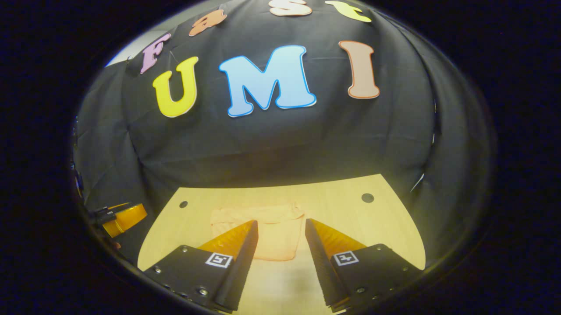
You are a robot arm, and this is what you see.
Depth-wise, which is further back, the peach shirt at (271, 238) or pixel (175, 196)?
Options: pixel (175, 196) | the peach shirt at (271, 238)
pixel (175, 196)
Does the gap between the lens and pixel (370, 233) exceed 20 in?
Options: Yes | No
No
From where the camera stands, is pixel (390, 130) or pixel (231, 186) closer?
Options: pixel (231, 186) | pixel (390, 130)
pixel (390, 130)
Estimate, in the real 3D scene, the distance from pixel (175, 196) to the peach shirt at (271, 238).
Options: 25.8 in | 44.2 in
25.8 in
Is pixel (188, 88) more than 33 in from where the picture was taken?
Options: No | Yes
No
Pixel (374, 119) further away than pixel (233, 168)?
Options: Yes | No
No
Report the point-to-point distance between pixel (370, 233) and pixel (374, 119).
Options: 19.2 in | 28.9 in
19.2 in
